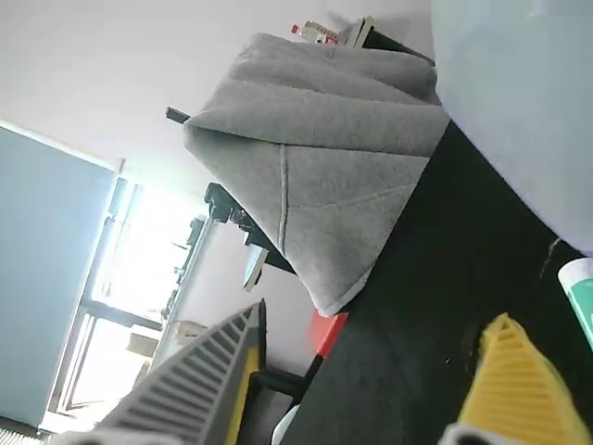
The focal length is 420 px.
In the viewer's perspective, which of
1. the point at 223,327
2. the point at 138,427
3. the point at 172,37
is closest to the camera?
the point at 138,427

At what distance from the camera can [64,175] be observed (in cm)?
193.6

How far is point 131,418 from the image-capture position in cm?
7.9

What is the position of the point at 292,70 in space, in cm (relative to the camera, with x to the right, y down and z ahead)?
(0.7, -16.4, 47.2)

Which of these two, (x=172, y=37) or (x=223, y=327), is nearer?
(x=223, y=327)

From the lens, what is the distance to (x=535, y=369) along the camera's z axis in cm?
9.0

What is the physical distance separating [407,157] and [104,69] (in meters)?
1.711

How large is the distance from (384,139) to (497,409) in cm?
38.6

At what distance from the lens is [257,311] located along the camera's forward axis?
117 millimetres

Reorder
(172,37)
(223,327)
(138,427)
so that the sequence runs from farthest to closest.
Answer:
1. (172,37)
2. (223,327)
3. (138,427)

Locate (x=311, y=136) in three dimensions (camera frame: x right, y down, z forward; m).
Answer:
(0.027, -0.087, 0.449)

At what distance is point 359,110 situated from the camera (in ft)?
1.474

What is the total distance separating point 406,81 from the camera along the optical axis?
492 mm

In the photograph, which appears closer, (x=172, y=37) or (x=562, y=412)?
(x=562, y=412)

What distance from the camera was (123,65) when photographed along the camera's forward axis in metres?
1.787

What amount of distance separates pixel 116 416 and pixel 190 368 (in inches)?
0.73

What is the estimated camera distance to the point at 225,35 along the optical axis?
1753mm

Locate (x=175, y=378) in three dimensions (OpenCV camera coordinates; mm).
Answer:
(-24, 34, 90)

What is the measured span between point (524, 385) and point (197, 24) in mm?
1897

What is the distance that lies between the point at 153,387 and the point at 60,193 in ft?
7.007

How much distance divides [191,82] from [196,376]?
1.868m

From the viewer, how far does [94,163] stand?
1.920 metres
